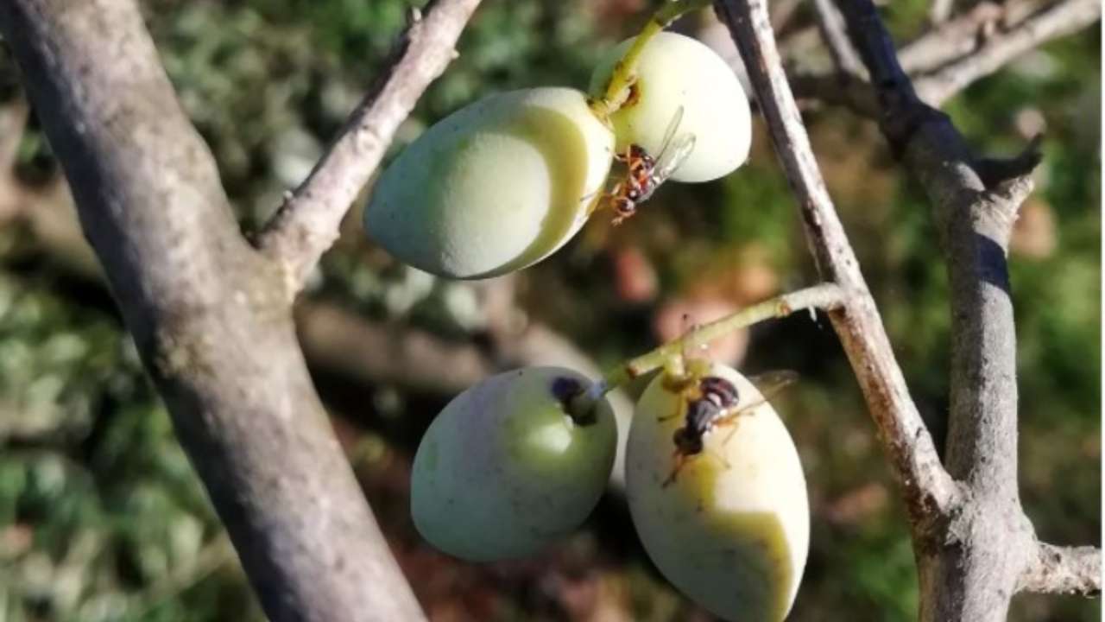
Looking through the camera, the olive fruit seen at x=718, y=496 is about 5.9 inches away.
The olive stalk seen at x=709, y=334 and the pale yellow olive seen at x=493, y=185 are 0.8 inches apart.
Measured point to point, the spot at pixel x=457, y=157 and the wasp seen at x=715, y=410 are 1.0 inches apart.
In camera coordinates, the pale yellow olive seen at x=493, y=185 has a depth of 6.1 inches.
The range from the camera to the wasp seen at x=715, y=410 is 5.8 inches.
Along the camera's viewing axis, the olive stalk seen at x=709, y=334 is 5.7 inches out.
